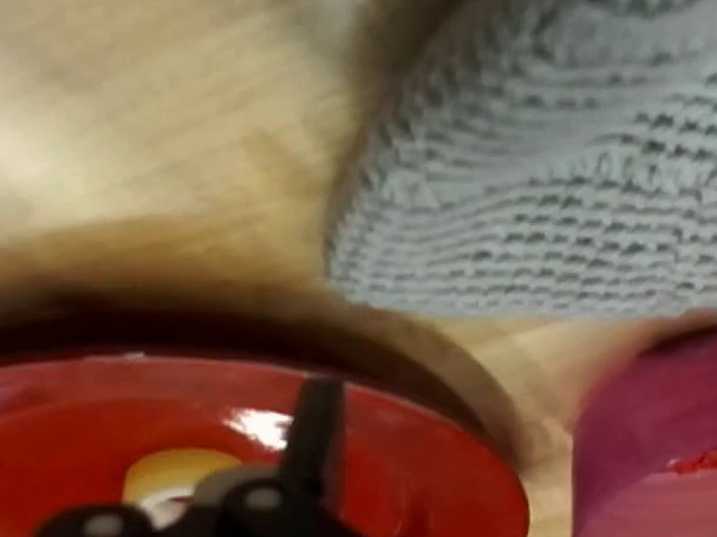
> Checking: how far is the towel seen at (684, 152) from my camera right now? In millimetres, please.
The depth is 194 millimetres.
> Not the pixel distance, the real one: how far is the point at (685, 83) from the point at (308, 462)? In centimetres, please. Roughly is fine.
12 centimetres
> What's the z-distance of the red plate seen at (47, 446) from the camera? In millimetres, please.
That's 289 millimetres.
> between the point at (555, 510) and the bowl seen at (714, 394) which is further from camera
The point at (555, 510), it's more distant.
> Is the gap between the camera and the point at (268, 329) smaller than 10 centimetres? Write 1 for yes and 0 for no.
0
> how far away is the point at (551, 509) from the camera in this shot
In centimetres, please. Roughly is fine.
Estimated at 36 centimetres.
